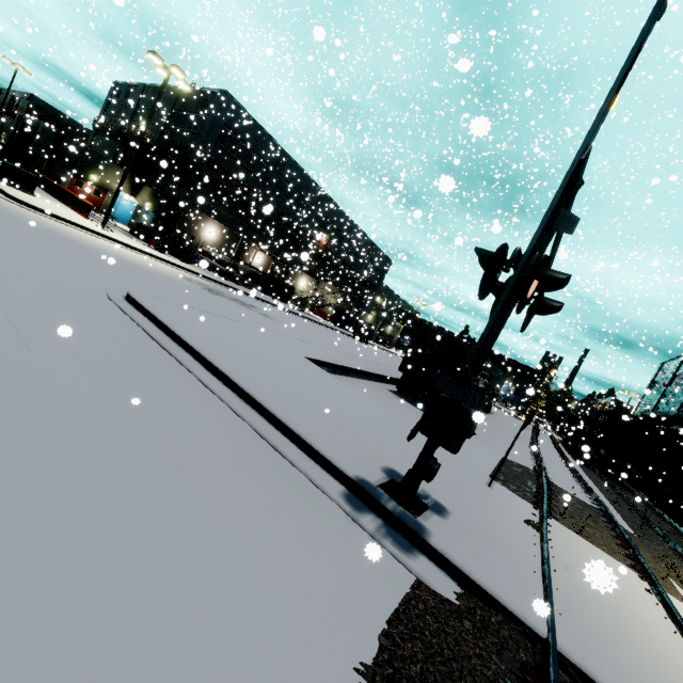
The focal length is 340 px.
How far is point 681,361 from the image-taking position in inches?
1459

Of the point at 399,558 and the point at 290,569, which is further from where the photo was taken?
the point at 399,558

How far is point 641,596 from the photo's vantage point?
19.9 feet

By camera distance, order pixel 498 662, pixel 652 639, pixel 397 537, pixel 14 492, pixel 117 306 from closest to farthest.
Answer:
1. pixel 14 492
2. pixel 498 662
3. pixel 397 537
4. pixel 652 639
5. pixel 117 306

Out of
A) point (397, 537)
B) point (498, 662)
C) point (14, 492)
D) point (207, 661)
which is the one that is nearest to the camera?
point (207, 661)

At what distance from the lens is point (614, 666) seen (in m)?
3.66

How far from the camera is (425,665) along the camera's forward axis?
9.17 feet

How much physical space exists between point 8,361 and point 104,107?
55.5m

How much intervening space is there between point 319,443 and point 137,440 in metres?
2.58

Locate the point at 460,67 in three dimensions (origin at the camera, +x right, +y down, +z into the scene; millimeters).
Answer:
(955, -2196, 2740)

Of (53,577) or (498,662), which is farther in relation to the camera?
(498,662)

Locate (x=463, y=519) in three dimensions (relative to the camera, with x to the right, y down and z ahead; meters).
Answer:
(1.96, 2.85, 5.47)

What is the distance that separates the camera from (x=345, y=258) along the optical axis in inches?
2124

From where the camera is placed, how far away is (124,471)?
3.32m

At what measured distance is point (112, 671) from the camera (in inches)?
73.7

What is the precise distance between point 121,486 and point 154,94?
4820 centimetres

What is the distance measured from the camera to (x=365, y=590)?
334cm

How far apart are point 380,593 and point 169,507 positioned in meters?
2.22

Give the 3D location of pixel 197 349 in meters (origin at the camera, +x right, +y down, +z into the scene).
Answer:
(-2.99, 0.17, 7.11)

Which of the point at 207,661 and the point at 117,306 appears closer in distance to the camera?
the point at 207,661

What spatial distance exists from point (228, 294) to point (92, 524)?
21.3m

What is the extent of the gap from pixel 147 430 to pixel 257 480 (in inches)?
57.3

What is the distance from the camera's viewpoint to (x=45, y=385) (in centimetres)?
396
